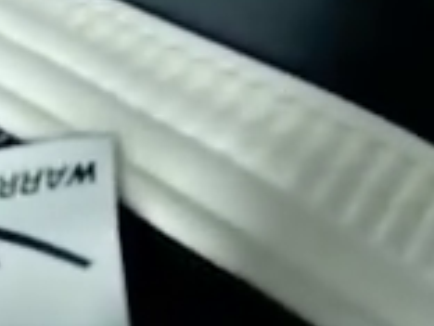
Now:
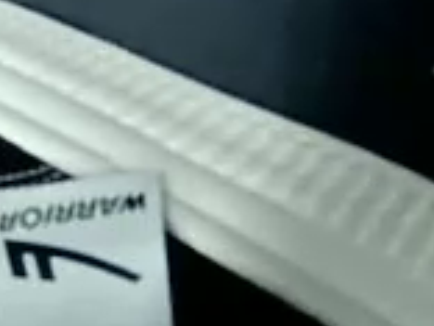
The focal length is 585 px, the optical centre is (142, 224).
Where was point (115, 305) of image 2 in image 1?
[64, 294]
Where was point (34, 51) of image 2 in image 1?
out of view
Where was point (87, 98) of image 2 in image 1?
[35, 44]
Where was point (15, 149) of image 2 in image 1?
out of view
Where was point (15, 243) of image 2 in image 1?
out of view
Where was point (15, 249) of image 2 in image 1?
out of view
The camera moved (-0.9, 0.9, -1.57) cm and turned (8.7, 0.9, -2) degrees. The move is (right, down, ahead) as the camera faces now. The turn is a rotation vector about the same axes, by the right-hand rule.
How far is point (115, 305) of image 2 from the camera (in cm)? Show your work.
Match in image 1: (64, 294)
Lens distortion: small
Corrected for the turn = (64, 294) rotated by (-8.7, -0.9, 2) degrees = (48, 384)
Parallax in y = 384 - 305 = 79 px
Pixels from centre = 384 - 224 = 160 px
Depth = (focal length × move down - pixels from centre × move ahead) / parallax = (585 × 0.9 - 160 × (-1.57)) / 79 = (526.5 - (-251.2)) / 79 = 777.7 / 79 = 9.8 cm
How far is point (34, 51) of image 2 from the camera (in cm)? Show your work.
Match in image 1: out of view, so can't triangulate
Depth by eye ≈ 13.3 cm
